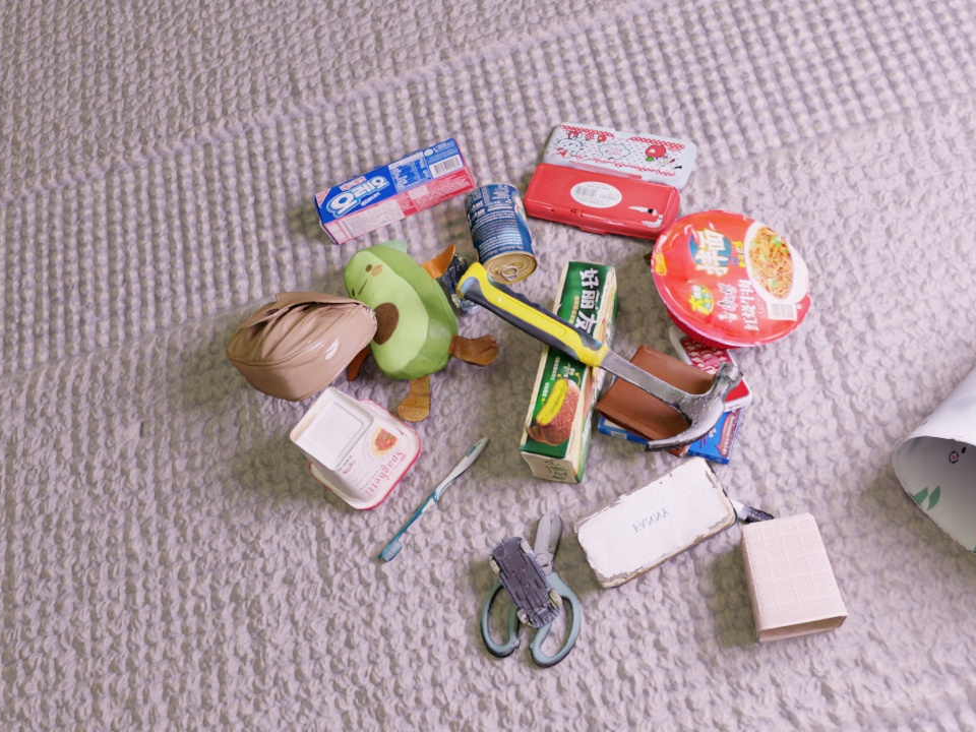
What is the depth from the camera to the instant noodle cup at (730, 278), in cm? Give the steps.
Edge pixels: (650, 273), (809, 273)
Real size parallel to the image plane ≈ 18.7 cm
Apparent size = 809 - 650 = 159 px
Focal length ≈ 930 px
Depth = focal length · real size / apparent size = 930 · 18.7 / 159 = 109.4 cm
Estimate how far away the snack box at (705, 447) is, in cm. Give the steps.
Edge pixels: (599, 432), (753, 393)
Real size parallel to the image plane ≈ 18.6 cm
Apparent size = √((753 - 599)² + (432 - 393)²) = 159 px
Depth = focal length · real size / apparent size = 930 · 18.6 / 159 = 108.8 cm
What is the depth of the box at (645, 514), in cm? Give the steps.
Edge pixels: (586, 559), (722, 486)
Real size parallel to the image plane ≈ 17.0 cm
Apparent size = √((722 - 586)² + (559 - 486)²) = 154 px
Depth = focal length · real size / apparent size = 930 · 17.0 / 154 = 102.7 cm
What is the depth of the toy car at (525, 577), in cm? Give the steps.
Edge pixels: (500, 541), (549, 623)
Real size parallel to the image plane ≈ 10.6 cm
Apparent size = √((549 - 500)² + (623 - 541)²) = 96 px
Depth = focal length · real size / apparent size = 930 · 10.6 / 96 = 102.7 cm
